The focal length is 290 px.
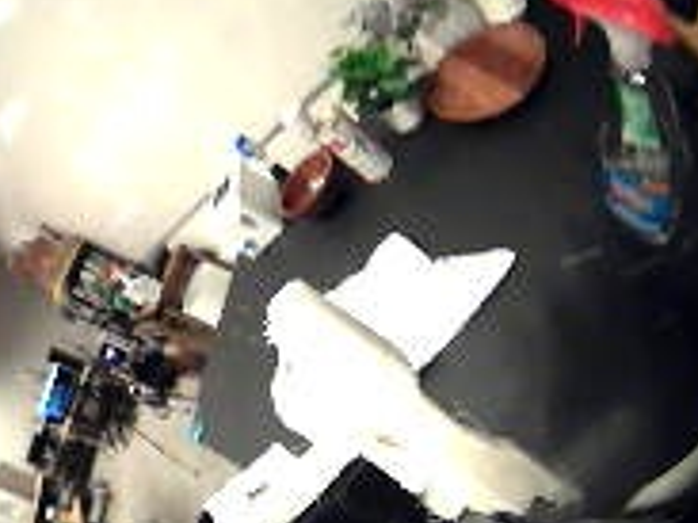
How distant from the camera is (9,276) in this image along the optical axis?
3.093 metres

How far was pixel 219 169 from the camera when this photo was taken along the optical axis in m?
1.072

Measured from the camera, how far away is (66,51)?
1.654 ft

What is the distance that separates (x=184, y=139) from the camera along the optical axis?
36.29 inches

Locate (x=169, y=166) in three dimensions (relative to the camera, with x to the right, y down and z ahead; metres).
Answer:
(-0.765, -0.407, 1.044)

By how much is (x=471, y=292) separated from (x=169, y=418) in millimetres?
3136

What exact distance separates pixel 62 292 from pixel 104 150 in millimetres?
1495

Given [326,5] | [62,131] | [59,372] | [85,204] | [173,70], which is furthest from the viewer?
[59,372]

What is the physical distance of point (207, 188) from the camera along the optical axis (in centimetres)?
117.0

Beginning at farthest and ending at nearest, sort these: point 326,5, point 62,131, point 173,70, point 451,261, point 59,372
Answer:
point 59,372 > point 62,131 > point 173,70 > point 326,5 > point 451,261

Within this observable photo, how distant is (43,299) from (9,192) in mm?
4082

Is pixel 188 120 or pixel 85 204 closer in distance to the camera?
pixel 188 120

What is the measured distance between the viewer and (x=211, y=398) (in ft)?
2.314

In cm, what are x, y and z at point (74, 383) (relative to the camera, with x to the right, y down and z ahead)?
(-401.1, 221.8, 307.6)

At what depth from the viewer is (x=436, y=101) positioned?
536 mm

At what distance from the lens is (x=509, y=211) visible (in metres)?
0.410

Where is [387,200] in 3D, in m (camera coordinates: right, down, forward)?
(0.080, -0.121, 0.598)

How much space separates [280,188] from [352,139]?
1.592 ft

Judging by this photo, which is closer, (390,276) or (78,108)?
(390,276)

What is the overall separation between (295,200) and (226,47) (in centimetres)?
50.2

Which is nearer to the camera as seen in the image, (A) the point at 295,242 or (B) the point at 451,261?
(B) the point at 451,261

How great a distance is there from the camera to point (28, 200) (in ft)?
4.167

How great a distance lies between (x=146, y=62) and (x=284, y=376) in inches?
39.13
